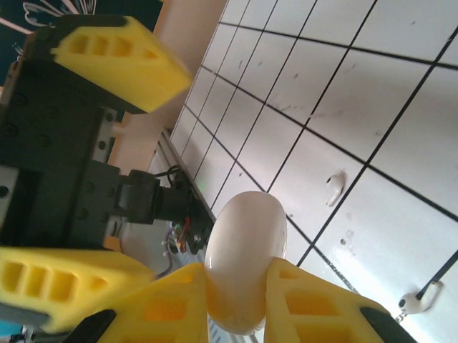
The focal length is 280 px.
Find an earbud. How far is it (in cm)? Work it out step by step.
Location: (409, 304)
Opposite edges: (401, 309), (439, 291)
Size in pixels = √((439 - 401)² + (309 - 291)²) = 42 px
Actual size ≈ 2.9 cm
Distance = focal length × actual size / size in pixels = 280 × 2.9 / 42 = 19.3 cm
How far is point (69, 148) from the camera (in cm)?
15.5
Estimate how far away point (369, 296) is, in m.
0.241
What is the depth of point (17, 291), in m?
0.107
